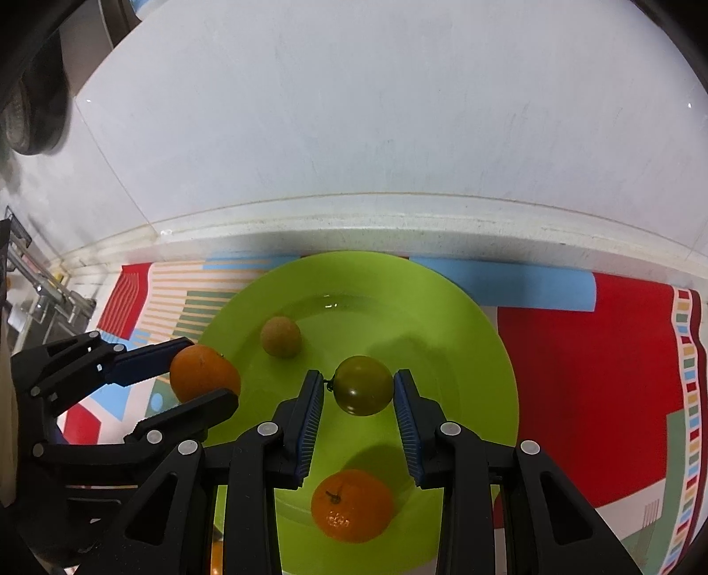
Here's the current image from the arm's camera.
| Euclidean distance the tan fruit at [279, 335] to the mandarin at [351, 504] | 10.9 cm |
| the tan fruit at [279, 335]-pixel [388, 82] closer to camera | Pixel [388, 82] |
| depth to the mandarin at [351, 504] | 9.6 cm |
